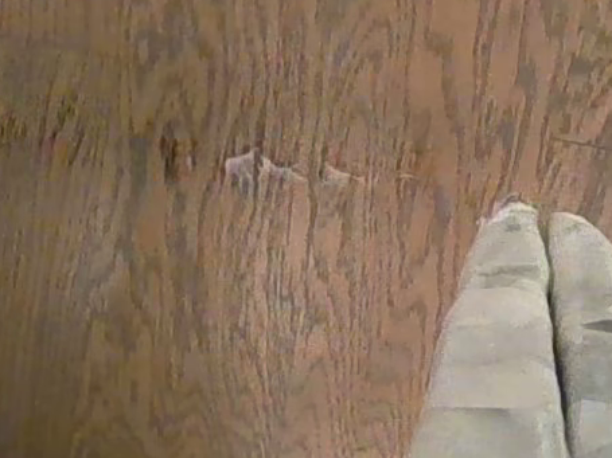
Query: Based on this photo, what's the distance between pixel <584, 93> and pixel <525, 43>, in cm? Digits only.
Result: 4.9
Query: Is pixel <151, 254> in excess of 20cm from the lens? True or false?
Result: true
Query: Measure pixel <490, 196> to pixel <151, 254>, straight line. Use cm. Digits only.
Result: 22.1
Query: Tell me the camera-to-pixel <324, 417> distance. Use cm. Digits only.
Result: 57.7
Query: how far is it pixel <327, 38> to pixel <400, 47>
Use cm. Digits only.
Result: 4.5
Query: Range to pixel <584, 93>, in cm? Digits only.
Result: 53.3
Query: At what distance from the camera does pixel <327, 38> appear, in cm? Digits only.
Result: 55.2
